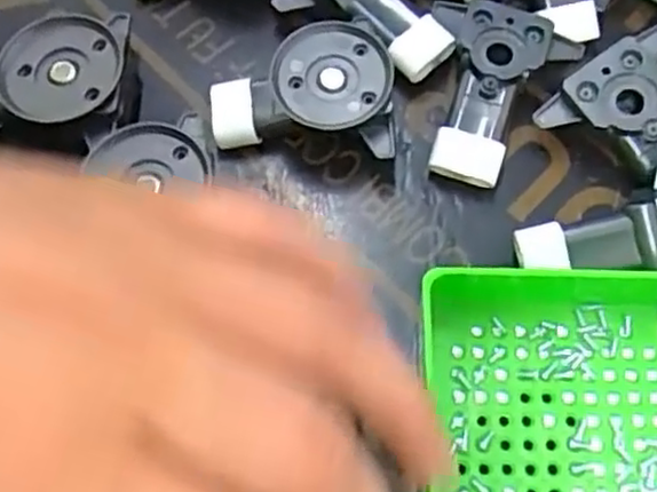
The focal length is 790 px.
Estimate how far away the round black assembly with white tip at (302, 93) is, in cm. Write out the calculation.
Edges: (210, 86), (392, 86)
Real size ≈ 6.6 cm
Apparent size = 392 − 210 = 182 px
Distance from the camera = focal length × real size ÷ apparent size = 790 × 6.6 ÷ 182 = 28.6 cm
